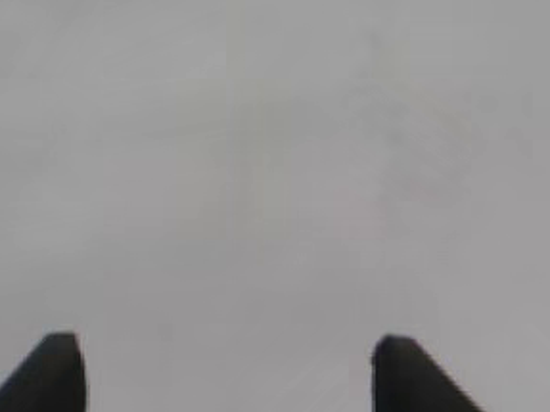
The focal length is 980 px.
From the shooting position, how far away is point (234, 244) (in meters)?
0.396

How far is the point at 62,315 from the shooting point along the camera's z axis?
1.270ft

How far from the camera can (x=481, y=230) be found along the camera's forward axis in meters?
0.392

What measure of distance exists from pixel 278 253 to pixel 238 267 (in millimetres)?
17

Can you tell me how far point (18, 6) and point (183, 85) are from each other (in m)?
0.097

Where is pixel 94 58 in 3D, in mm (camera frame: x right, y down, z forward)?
(-83, -68, 447)

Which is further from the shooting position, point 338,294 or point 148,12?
point 148,12

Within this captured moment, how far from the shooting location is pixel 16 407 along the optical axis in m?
0.100

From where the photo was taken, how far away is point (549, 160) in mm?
405

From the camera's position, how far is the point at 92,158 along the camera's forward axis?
42.1 centimetres

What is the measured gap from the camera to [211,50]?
44.4 centimetres

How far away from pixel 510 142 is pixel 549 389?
0.104 meters

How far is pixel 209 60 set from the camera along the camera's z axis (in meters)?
0.441

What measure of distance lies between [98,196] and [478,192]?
15.6 centimetres

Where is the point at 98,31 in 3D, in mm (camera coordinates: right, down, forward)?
(-83, -82, 454)

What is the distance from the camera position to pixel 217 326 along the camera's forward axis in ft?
1.247

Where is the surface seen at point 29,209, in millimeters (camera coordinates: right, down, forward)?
(-103, 2, 411)

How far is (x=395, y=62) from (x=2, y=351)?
0.206 meters

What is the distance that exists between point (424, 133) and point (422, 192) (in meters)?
0.029
